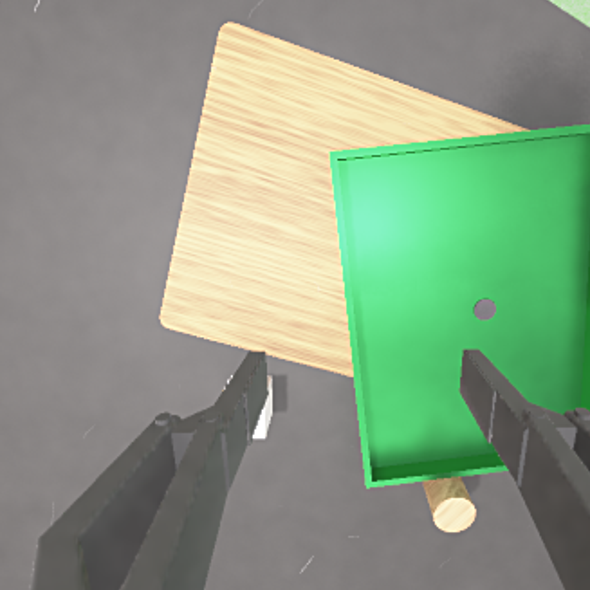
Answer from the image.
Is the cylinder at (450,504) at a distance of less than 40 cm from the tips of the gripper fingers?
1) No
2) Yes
2
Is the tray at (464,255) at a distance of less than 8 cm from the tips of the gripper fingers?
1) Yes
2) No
2
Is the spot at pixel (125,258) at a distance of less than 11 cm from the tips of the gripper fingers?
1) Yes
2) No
2
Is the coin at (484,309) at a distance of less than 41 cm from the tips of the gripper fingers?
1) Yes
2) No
1
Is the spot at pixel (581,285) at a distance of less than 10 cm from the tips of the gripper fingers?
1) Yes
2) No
2
